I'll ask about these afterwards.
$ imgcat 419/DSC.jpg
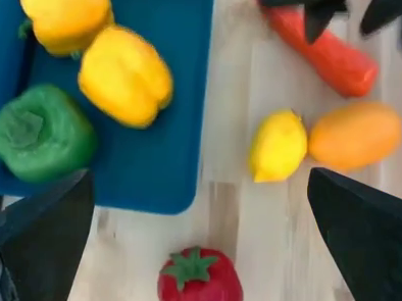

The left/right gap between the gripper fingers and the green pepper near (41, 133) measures 10.9 centimetres to the left.
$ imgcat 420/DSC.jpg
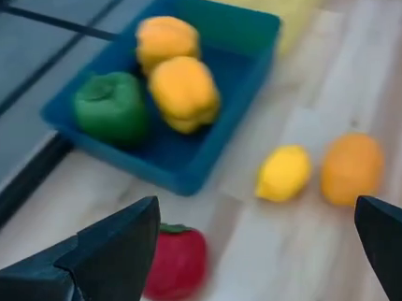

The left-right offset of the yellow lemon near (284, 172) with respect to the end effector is 4.1 centimetres to the right.
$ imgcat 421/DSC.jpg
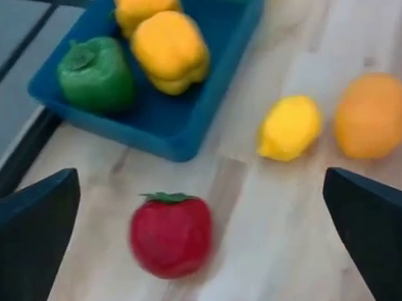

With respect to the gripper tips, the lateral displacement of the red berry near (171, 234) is 1.1 centimetres to the left.
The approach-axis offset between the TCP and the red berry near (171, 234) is 9.8 centimetres.
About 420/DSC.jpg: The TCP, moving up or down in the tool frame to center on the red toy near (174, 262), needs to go 9.8 centimetres down.
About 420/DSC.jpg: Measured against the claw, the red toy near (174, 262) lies left.
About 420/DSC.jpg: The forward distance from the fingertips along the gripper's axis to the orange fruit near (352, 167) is 16.4 centimetres.
